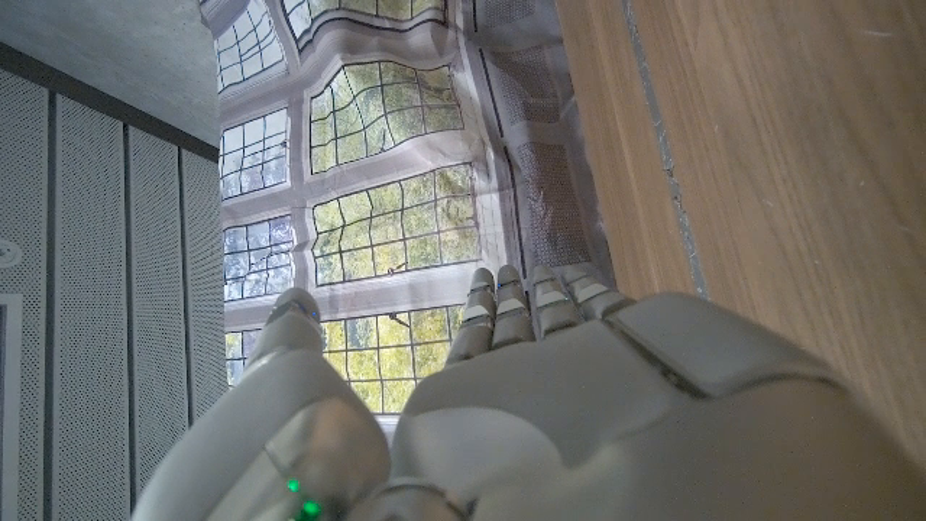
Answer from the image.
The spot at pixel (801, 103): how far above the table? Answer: Measured up from the table, the spot at pixel (801, 103) is at 0.000 m.
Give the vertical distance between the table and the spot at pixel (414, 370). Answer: Measured up from the table, the spot at pixel (414, 370) is at 0.361 m.
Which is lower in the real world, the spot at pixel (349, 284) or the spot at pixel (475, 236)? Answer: Of the spot at pixel (349, 284) and the spot at pixel (475, 236), the spot at pixel (475, 236) is lower.
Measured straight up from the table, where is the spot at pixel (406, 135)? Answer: The spot at pixel (406, 135) is 0.309 m above the table.
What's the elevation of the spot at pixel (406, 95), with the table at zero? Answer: Relative to the table, the height of the spot at pixel (406, 95) is 0.299 m.
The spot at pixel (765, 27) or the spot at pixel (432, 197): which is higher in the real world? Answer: Of the spot at pixel (765, 27) and the spot at pixel (432, 197), the spot at pixel (432, 197) is higher.
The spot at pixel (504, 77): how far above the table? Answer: Relative to the table, the height of the spot at pixel (504, 77) is 0.120 m.
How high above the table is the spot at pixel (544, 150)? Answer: Relative to the table, the height of the spot at pixel (544, 150) is 0.076 m.
